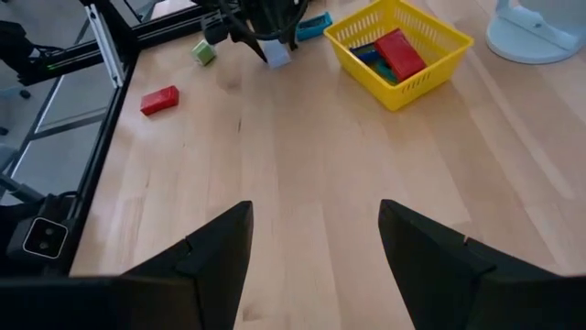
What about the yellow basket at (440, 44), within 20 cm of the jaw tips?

Nope

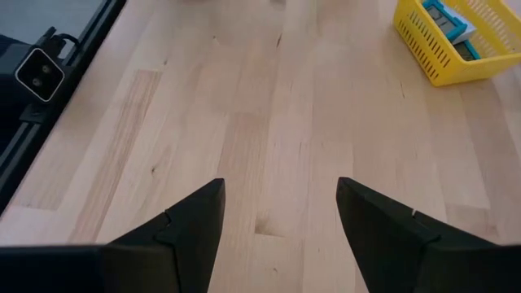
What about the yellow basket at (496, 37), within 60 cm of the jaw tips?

Yep

